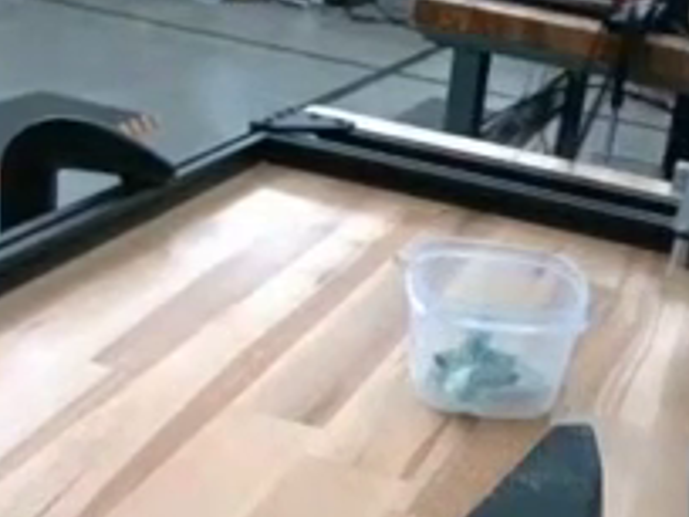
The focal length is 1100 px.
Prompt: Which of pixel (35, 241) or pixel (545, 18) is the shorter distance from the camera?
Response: Pixel (35, 241)

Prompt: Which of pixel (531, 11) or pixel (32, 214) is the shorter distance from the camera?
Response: Pixel (32, 214)

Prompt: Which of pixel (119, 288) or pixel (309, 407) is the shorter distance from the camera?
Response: Pixel (309, 407)

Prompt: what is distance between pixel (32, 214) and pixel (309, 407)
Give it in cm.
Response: Approximately 29.4 cm

